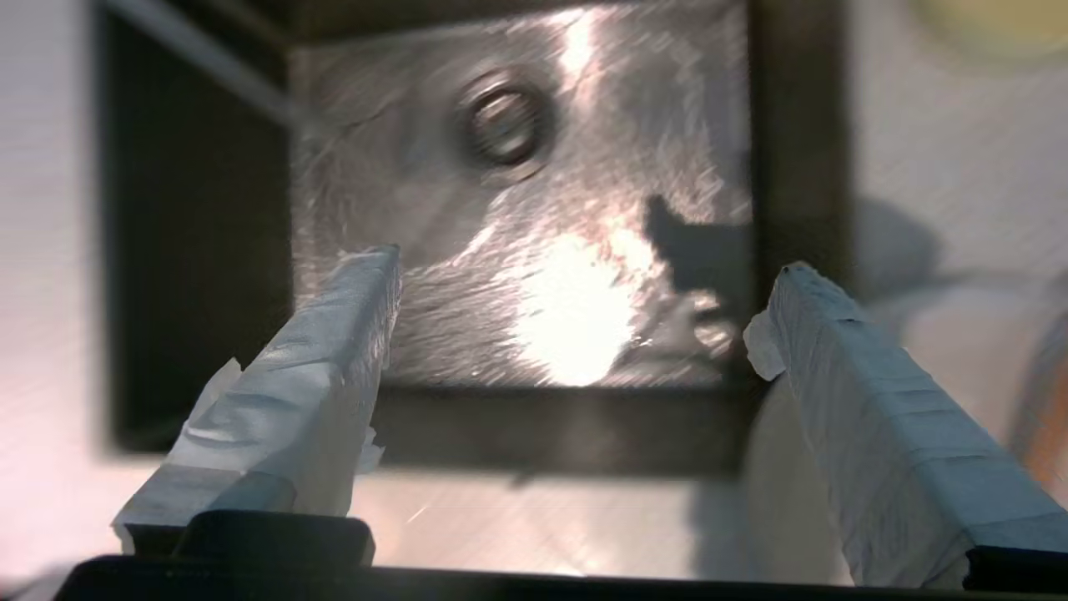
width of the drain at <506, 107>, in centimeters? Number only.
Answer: 9.8
